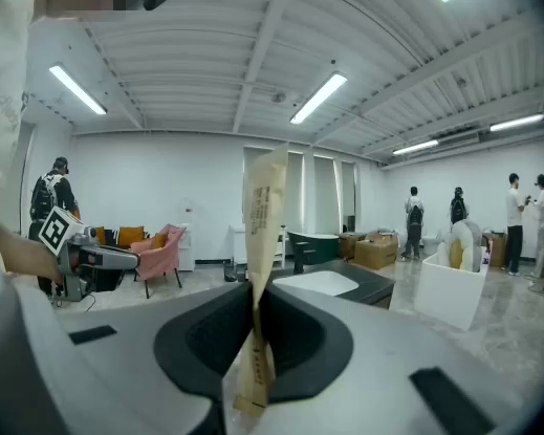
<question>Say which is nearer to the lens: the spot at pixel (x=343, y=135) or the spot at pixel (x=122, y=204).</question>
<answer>the spot at pixel (x=122, y=204)</answer>
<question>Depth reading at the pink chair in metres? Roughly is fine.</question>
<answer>approximately 1.7m</answer>
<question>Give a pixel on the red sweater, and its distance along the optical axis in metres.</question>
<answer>red sweater not found</answer>
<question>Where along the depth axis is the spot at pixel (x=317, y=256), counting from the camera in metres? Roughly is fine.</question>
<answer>approximately 3.3m</answer>
